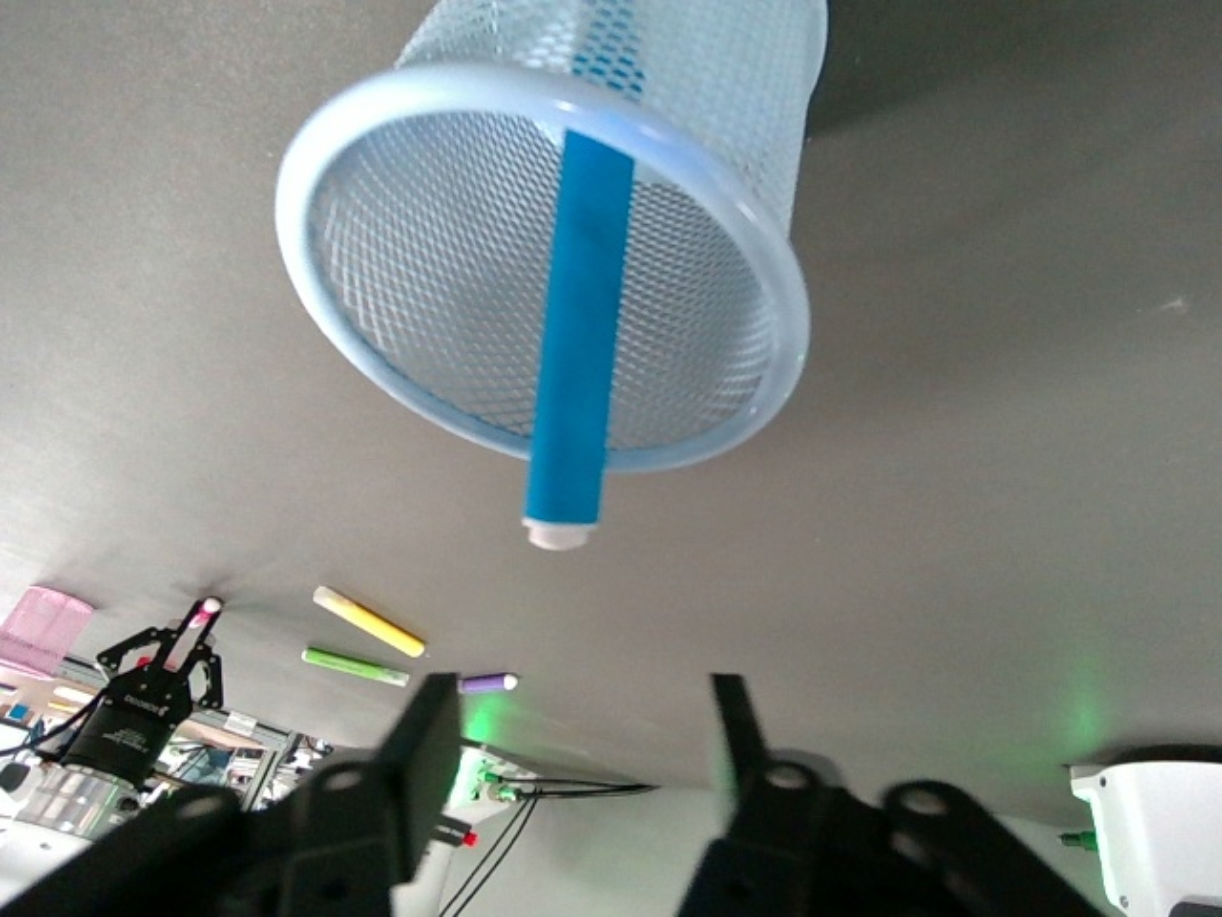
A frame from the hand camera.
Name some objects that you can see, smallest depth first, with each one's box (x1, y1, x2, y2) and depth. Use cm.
- blue marker: [523, 132, 634, 550], 12.3 cm
- white mesh cup: [277, 0, 827, 470], 14.9 cm
- yellow marker: [313, 586, 426, 657], 72.0 cm
- purple marker: [458, 672, 519, 693], 76.4 cm
- green marker: [302, 648, 409, 686], 88.2 cm

